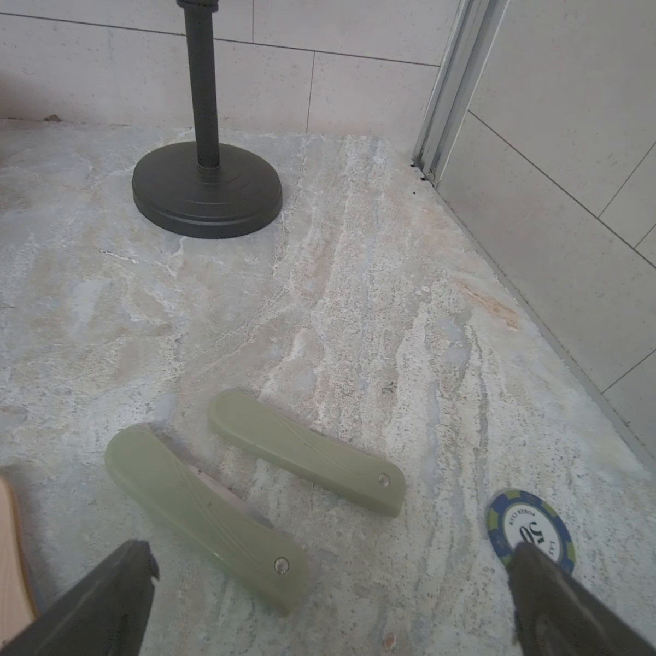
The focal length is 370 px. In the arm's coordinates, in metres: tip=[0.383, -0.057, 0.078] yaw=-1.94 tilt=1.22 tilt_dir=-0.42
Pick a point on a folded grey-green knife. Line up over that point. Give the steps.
Folded grey-green knife: at (208, 511)
Where the gripper would land: (305, 609)
Error right in the image ~ -0.043 m
Error up in the image ~ 0.028 m
Image right, in the arm's axes = (cos(yaw), sin(yaw)) = (cos(-1.94), sin(-1.94)) = (-0.361, -0.933)
Image up, in the arm's axes = (-sin(yaw), cos(yaw)) = (0.933, -0.361)
Move = error right * image right + error up * image up = -0.043 * (-0.361, -0.933) + 0.028 * (0.933, -0.361) = (0.042, 0.030) m
Target = tip + move = (0.383, -0.057) + (0.042, 0.030) = (0.425, -0.027) m
Distance to move = sqrt(0.042**2 + 0.030**2) = 0.052 m
Lined up before the move (within 0.02 m)? 0.052 >= 0.02, so no
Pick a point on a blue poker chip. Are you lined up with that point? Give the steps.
Blue poker chip: at (528, 528)
Where the gripper would land: (305, 609)
Error right in the image ~ 0.107 m
Error up in the image ~ 0.034 m
Image right, in the arm's axes = (cos(yaw), sin(yaw)) = (cos(-1.94), sin(-1.94)) = (-0.361, -0.933)
Image up, in the arm's axes = (-sin(yaw), cos(yaw)) = (0.933, -0.361)
Move = error right * image right + error up * image up = 0.107 * (-0.361, -0.933) + 0.034 * (0.933, -0.361) = (-0.007, -0.112) m
Target = tip + move = (0.383, -0.057) + (-0.007, -0.112) = (0.376, -0.169) m
Distance to move = sqrt((-0.007)**2 + (-0.112)**2) = 0.112 m
Lined up (within 0.02 m)? 0.112 >= 0.02, so no
